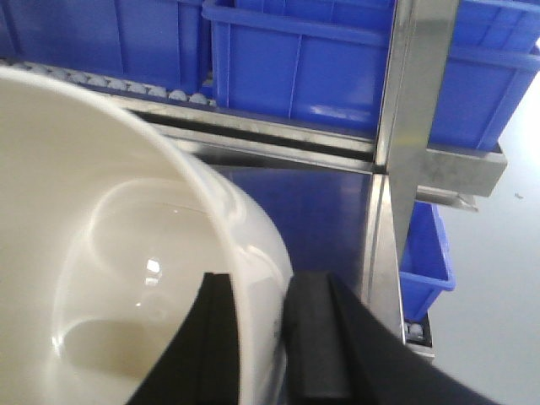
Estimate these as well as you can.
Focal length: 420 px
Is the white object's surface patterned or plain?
It looks plain and smooth, with a few shiny highlights.

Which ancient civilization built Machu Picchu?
Machu Picchu was built by the Inca in the 15th century.

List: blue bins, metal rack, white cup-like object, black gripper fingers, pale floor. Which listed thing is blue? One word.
Bins

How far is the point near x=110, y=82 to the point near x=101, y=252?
It comes to 58.9 centimeters.

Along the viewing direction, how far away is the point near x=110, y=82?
About 69.3 centimeters from the camera.

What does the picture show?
A large white cup-like object and black gripper fingers are close to the camera, in front of a metal rack holding blue plastic bins.

